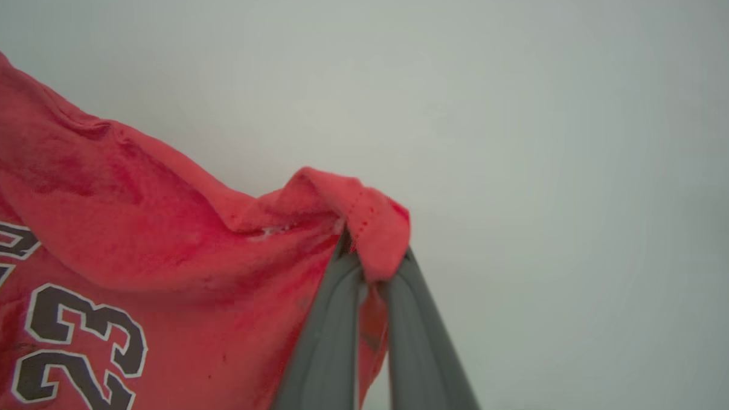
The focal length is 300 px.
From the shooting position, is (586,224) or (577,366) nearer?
(586,224)

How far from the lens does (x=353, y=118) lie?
0.30 metres

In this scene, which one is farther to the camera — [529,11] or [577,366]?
[577,366]

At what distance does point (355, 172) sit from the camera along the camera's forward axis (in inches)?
12.50

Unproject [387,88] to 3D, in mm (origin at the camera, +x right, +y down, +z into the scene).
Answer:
(22, -113, 281)

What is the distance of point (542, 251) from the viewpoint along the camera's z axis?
32.1 centimetres

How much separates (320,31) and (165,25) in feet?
0.54

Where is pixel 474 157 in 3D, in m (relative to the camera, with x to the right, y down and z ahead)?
(0.110, -0.048, 0.293)

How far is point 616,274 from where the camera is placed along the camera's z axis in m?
0.32

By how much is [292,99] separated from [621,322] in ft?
1.51

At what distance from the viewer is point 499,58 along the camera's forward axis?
0.29 meters

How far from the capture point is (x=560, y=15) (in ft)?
0.95

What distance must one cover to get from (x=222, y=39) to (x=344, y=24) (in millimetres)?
125

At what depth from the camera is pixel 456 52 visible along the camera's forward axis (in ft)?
0.91

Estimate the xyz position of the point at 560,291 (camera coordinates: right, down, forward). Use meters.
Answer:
(0.227, 0.100, 0.337)

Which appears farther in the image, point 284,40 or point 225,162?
point 225,162

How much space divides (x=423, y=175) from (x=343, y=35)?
0.510ft

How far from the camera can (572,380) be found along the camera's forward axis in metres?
0.39

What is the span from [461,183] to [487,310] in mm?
168

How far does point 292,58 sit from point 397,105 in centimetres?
11.3

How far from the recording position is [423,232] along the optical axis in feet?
1.09
